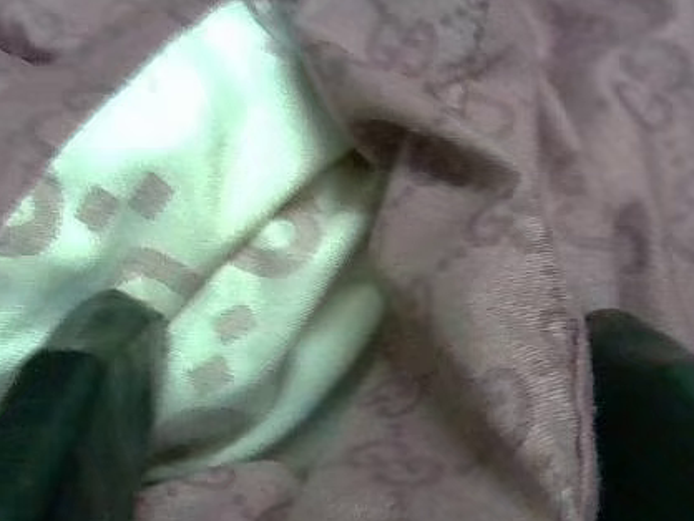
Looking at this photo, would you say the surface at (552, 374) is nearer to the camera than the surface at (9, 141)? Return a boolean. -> True
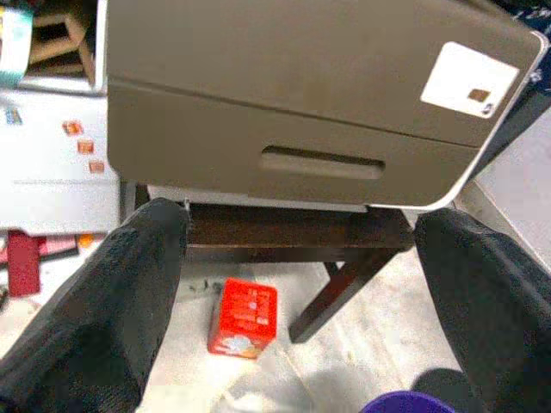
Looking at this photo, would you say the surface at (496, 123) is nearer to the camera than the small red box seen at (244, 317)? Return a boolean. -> True
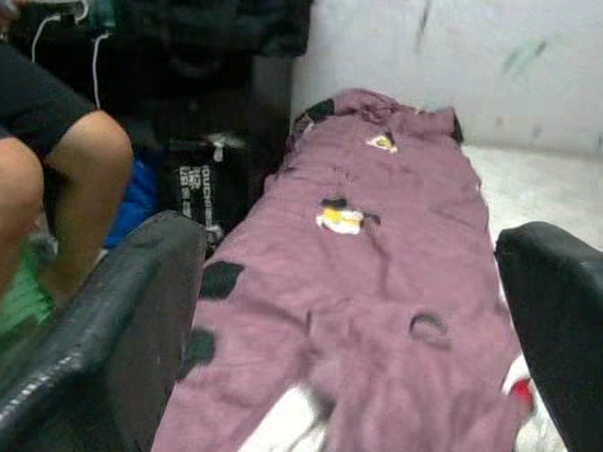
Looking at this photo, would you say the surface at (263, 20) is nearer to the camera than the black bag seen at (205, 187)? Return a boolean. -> True
